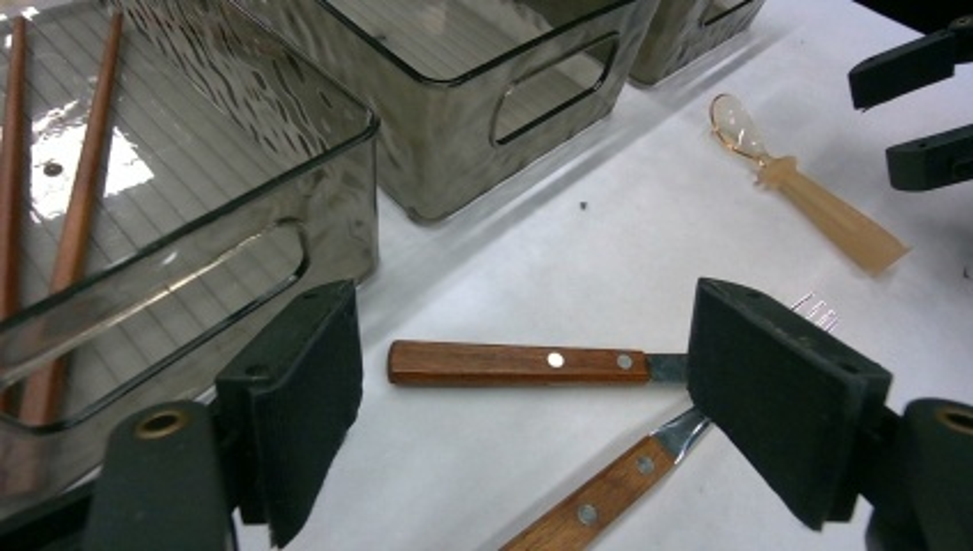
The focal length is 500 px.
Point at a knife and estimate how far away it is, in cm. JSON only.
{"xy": [517, 363], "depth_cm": 18.6}
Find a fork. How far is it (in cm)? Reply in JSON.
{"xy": [609, 483], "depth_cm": 16.4}
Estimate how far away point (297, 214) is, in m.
0.145
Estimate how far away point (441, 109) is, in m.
0.173
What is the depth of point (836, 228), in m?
0.256
